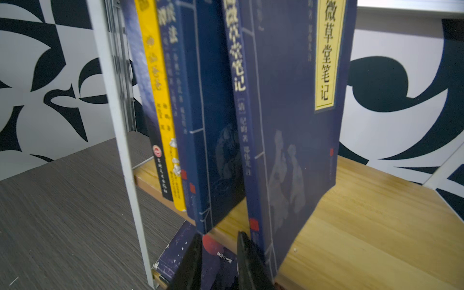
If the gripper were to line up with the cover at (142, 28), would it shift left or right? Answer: Left
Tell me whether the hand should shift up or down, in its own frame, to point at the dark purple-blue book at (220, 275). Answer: Down
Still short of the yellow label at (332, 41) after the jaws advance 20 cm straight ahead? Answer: No
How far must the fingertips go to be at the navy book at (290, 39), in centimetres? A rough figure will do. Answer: 11 cm
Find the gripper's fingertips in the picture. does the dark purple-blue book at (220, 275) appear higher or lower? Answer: Lower
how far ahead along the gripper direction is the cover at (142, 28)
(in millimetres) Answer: 32 mm
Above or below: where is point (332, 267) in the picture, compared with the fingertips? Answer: Below
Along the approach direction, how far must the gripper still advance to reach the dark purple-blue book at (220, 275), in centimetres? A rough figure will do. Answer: 5 cm
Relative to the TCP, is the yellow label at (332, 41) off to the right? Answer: Yes
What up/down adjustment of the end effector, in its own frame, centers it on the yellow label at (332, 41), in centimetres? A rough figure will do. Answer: Up by 10 cm
